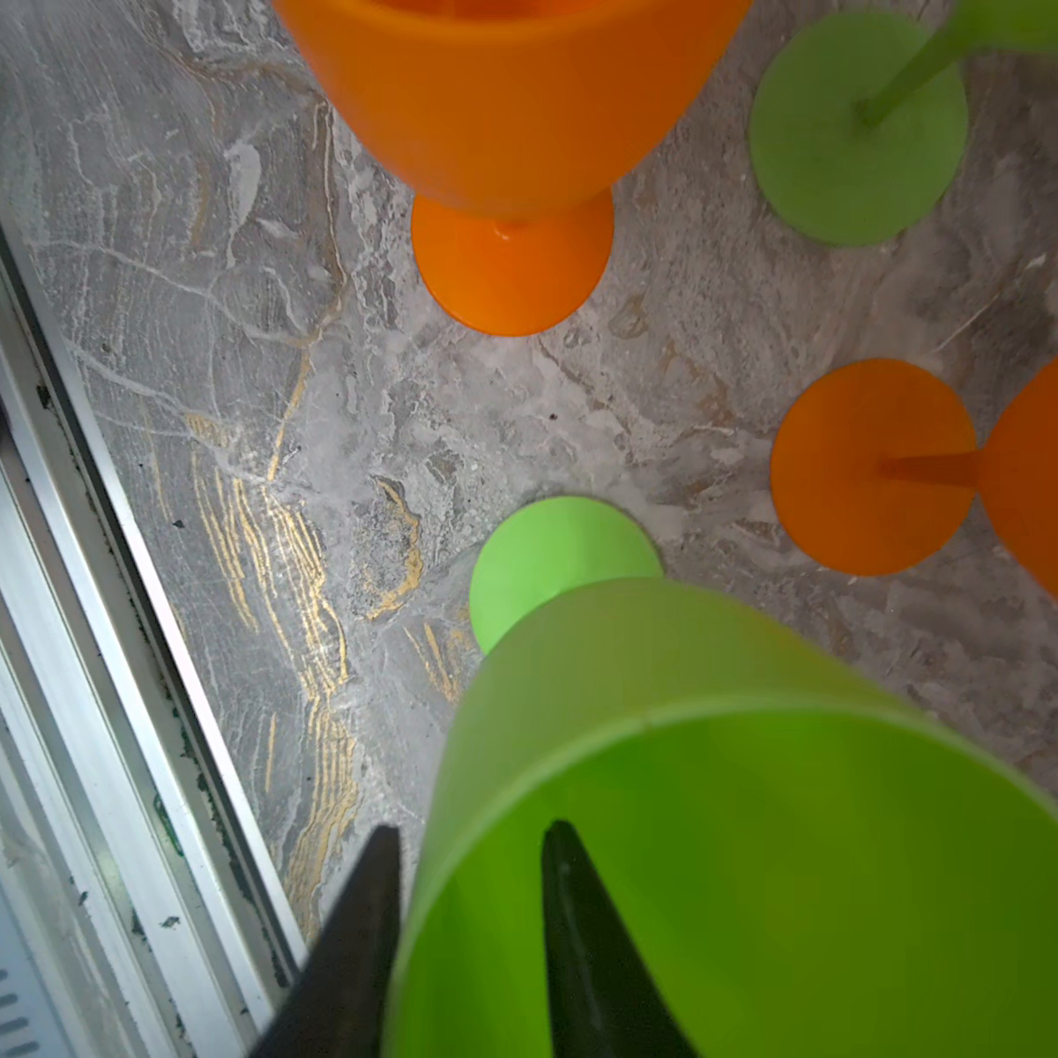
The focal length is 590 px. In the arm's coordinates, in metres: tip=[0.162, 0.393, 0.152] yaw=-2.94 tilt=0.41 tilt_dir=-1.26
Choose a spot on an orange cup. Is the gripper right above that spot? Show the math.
Orange cup: at (508, 104)
Spot straight below the gripper: (481, 635)
Offset right in the picture ~ 0.007 m
Offset up in the picture ~ 0.102 m
Picture right, in the arm's axes = (cos(yaw), sin(yaw)) = (cos(-2.94), sin(-2.94)) = (-0.980, -0.200)
Picture up, in the arm's axes = (-sin(yaw), cos(yaw)) = (0.200, -0.980)
Move = offset right * picture right + offset up * picture up = 0.007 * (-0.980, -0.200) + 0.102 * (0.200, -0.980) = (0.014, -0.101) m
Target = tip + move = (0.162, 0.393) + (0.014, -0.101) = (0.176, 0.292) m
Length of the move = sqrt(0.014**2 + (-0.101)**2) = 0.102 m
Lined up (within 0.02 m)? 0.102 >= 0.02, so no
